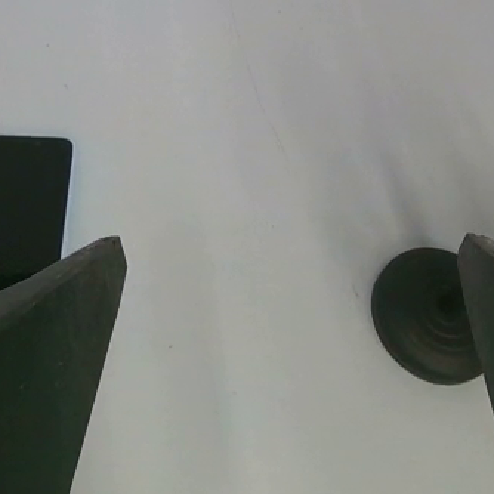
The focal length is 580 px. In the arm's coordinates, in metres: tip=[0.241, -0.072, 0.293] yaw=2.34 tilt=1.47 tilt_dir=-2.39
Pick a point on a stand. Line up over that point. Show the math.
Stand: at (432, 314)
Going straight down, the gripper lands at: (195, 432)
Offset right in the picture ≈ 0.177 m
Offset up in the picture ≈ 0.091 m
Picture right, in the arm's axes = (cos(yaw), sin(yaw)) = (cos(2.34), sin(2.34)) = (-0.696, 0.718)
Picture up, in the arm's axes = (-sin(yaw), cos(yaw)) = (-0.718, -0.696)
Move = offset right · picture right + offset up · picture up = 0.177 · (-0.696, 0.718) + 0.091 · (-0.718, -0.696) = (-0.189, 0.064) m
New position = tip + move = (0.241, -0.072) + (-0.189, 0.064) = (0.052, -0.008) m
Distance to move = √((-0.189)² + 0.064²) = 0.200 m
Lined up before moving (within 0.02 m)? 0.200 ≥ 0.02, so no
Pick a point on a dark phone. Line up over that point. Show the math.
Dark phone: at (11, 218)
Going straight down, the gripper lands at: (195, 432)
Offset right in the picture ≈ -0.149 m
Offset up in the picture ≈ 0.138 m
Picture right, in the arm's axes = (cos(yaw), sin(yaw)) = (cos(2.34), sin(2.34)) = (-0.696, 0.718)
Picture up, in the arm's axes = (-sin(yaw), cos(yaw)) = (-0.718, -0.696)
Move = offset right · picture right + offset up · picture up = -0.149 · (-0.696, 0.718) + 0.138 · (-0.718, -0.696) = (0.005, -0.203) m
New position = tip + move = (0.241, -0.072) + (0.005, -0.203) = (0.246, -0.275) m
Distance to move = √(0.005² + (-0.203)²) = 0.203 m
Lined up before moving (within 0.02 m)? 0.203 ≥ 0.02, so no
